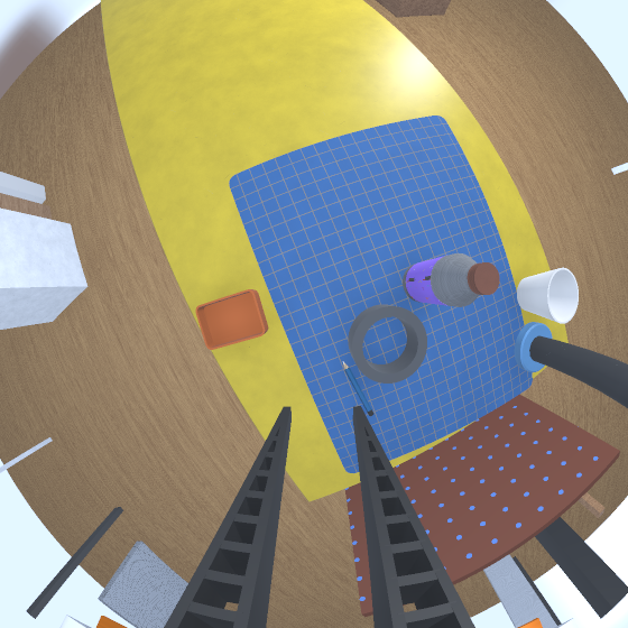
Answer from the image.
[INFO] lens-to-bottle @ [450, 280] distance: 0.26 m
[INFO] farther target (pixel [424, 280], the tray @ [232, 319]): the tray @ [232, 319]
[INFO] pixel [396, 141] distance from lens: 0.38 m
